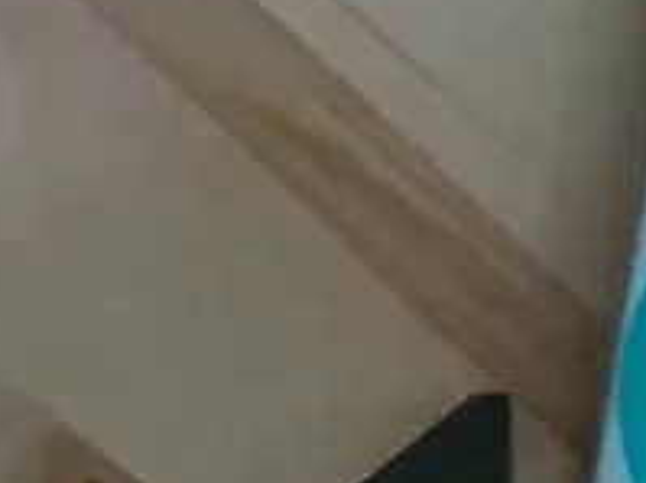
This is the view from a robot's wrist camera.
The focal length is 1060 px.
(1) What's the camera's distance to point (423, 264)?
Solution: 11.0 cm
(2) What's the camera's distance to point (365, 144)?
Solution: 11.0 cm
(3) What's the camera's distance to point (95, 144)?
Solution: 11.3 cm
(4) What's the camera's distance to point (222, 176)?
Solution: 11.2 cm
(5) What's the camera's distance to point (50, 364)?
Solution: 11.6 cm
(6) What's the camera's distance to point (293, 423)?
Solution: 11.4 cm
